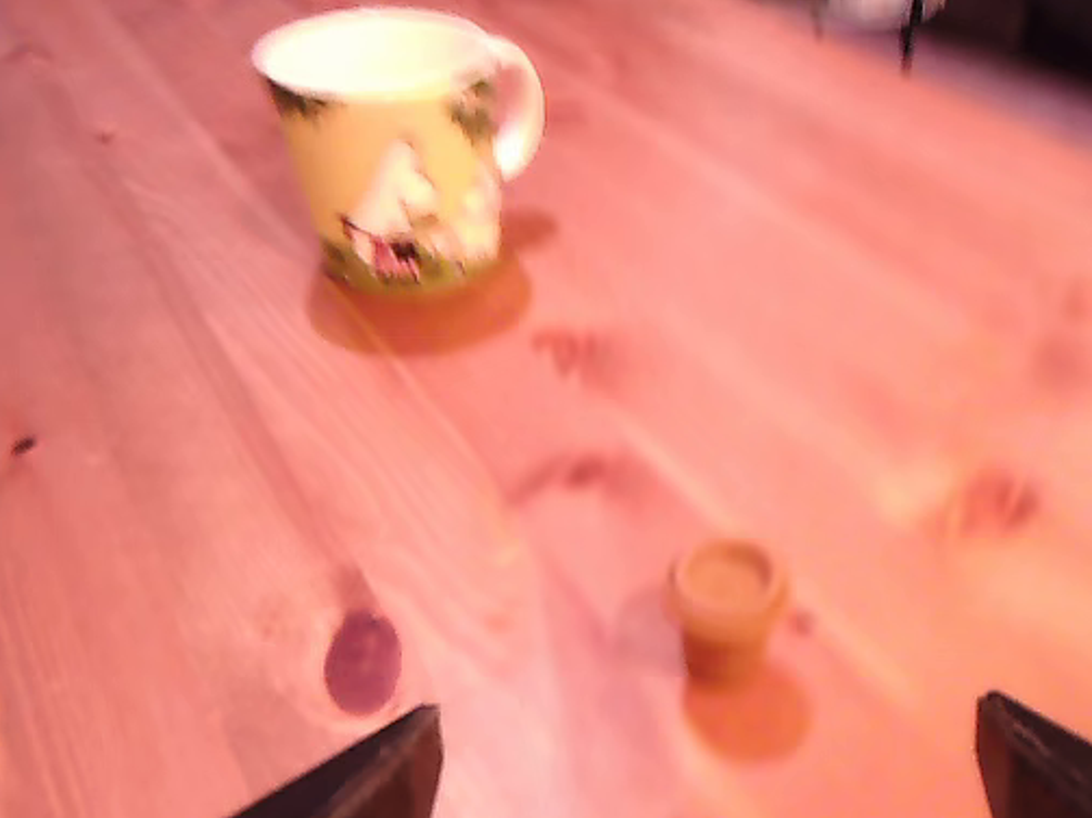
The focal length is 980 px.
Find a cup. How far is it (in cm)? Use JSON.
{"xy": [409, 111], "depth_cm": 33.7}
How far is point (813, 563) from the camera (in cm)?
26.7
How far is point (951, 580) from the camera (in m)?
0.263
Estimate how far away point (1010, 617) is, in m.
0.254
